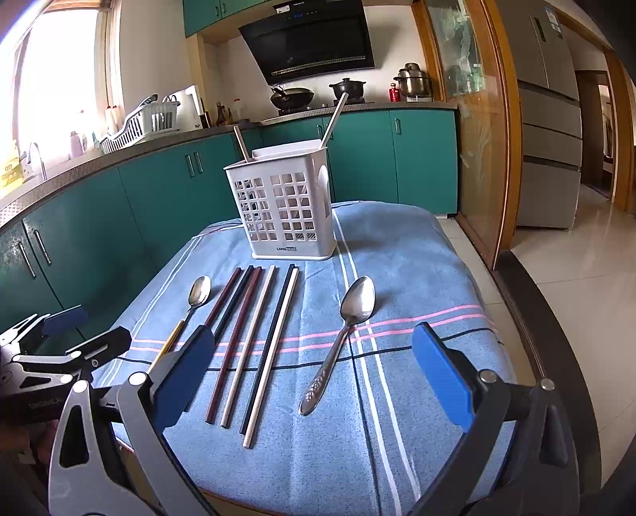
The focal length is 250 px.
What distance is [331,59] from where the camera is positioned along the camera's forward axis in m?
1.41

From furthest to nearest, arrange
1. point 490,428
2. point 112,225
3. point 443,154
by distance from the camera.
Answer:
point 443,154, point 112,225, point 490,428

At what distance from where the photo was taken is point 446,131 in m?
1.20

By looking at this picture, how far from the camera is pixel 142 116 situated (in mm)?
645

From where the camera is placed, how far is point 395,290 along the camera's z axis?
10.74 inches

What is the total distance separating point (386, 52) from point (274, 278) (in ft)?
6.66

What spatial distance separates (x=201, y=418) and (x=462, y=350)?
0.796ft

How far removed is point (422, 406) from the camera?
0.15 m

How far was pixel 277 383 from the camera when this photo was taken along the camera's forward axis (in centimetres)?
19.5

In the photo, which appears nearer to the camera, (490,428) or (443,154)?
(490,428)

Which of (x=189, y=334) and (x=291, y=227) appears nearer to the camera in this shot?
(x=189, y=334)

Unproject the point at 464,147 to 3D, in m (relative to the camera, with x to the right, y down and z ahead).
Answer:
(0.899, -0.662, 1.164)

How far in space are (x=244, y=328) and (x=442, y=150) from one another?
5.003 feet

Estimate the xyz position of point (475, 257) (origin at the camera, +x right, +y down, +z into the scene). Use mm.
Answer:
(838, -2, 1085)

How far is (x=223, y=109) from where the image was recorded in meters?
1.52

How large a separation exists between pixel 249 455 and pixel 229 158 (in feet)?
4.13

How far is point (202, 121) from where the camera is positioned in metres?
1.01

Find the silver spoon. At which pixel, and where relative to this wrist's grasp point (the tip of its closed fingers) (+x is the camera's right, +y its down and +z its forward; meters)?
[346, 330], offset (0.030, 0.035, 0.106)
